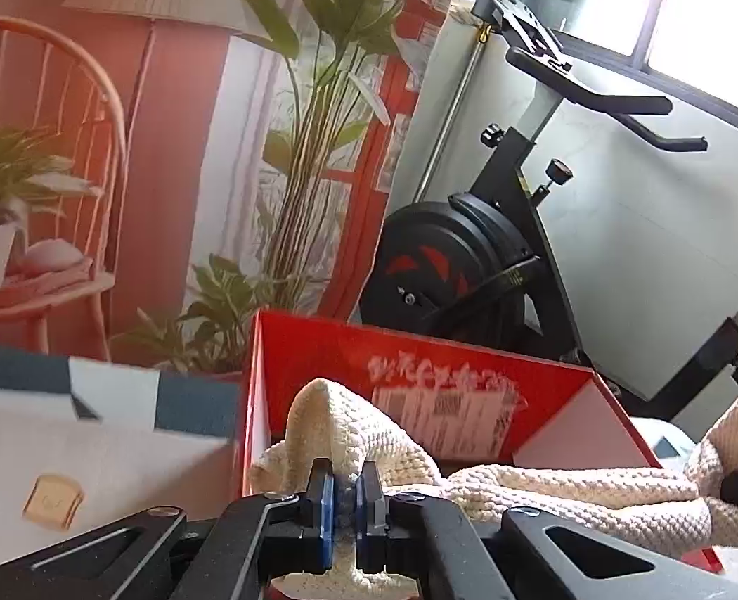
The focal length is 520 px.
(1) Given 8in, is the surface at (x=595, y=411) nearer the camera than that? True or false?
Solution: false
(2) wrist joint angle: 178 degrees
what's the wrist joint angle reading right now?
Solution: 178 degrees
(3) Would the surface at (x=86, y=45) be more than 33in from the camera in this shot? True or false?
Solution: false
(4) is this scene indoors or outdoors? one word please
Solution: indoors
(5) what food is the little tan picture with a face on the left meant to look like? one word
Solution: bread
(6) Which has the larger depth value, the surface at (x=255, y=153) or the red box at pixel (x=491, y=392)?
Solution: The surface at (x=255, y=153).
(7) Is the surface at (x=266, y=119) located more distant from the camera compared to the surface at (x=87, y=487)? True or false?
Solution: true
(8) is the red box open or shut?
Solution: the red box is open.
